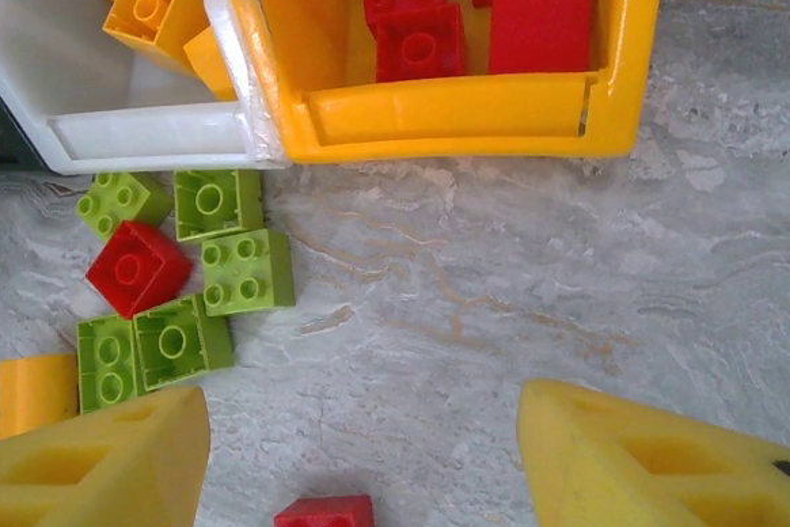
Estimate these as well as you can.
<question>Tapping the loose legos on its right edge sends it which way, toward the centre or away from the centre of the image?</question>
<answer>away from the centre</answer>
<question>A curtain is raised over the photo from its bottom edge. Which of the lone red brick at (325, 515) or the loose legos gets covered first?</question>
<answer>the lone red brick</answer>
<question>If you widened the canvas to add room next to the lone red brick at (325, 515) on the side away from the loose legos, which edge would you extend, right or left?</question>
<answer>right</answer>
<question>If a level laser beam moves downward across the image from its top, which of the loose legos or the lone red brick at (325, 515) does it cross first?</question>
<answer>the loose legos</answer>
